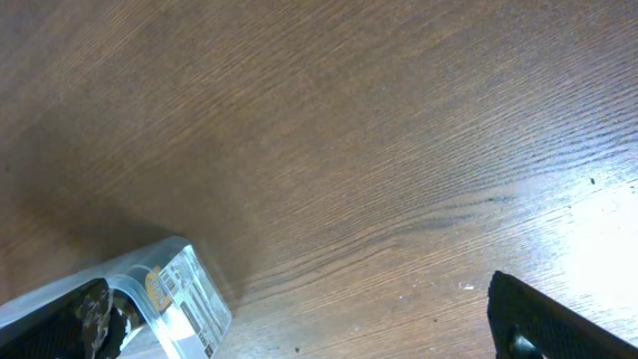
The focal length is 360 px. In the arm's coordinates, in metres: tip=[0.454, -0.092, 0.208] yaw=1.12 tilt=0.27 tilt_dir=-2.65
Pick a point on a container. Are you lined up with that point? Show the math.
Container: at (159, 274)
Where the gripper would land: (346, 141)
Offset right in the picture ≈ -0.143 m
Offset up in the picture ≈ -0.108 m
Picture right, in the arm's axes = (cos(yaw), sin(yaw)) = (cos(1.12), sin(1.12)) = (0.436, 0.900)
Picture up, in the arm's axes = (-sin(yaw), cos(yaw)) = (-0.900, 0.436)
Move = offset right × picture right + offset up × picture up = -0.143 × (0.436, 0.900) + (-0.108) × (-0.900, 0.436) = (0.035, -0.176) m
Goal = tip + move = (0.454, -0.092) + (0.035, -0.176) = (0.489, -0.268) m
Distance to move = √(0.035² + (-0.176)²) = 0.179 m
Lined up (within 0.02 m)? 0.179 ≥ 0.02, so no
